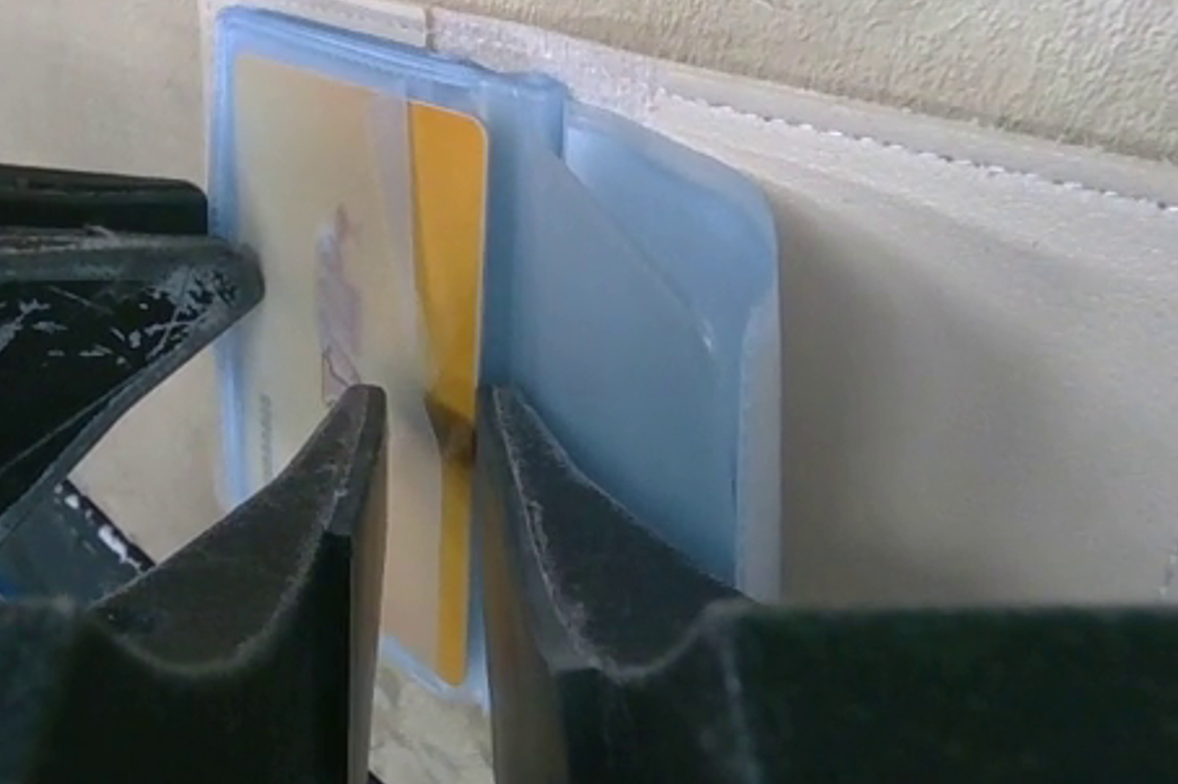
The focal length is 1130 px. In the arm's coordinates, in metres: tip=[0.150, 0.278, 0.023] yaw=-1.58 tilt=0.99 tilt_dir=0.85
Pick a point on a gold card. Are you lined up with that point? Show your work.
Gold card: pixel (452, 221)
Where the gripper would land, going straight down: (510, 377)
Gap right in the picture ≈ -0.003 m
Gap up in the picture ≈ 0.023 m
Picture right, in the arm's axes = (cos(yaw), sin(yaw)) = (cos(-1.58), sin(-1.58)) = (-0.009, -1.000)
Picture up, in the arm's axes = (-sin(yaw), cos(yaw)) = (1.000, -0.009)
Move = gap right * picture right + gap up * picture up = -0.003 * (-0.009, -1.000) + 0.023 * (1.000, -0.009) = (0.023, 0.003) m
Target = tip + move = (0.150, 0.278) + (0.023, 0.003) = (0.173, 0.281) m
Distance to move = sqrt(0.023^2 + 0.003^2) = 0.023 m
Lined up (within 0.02 m)? 0.023 >= 0.02, so no
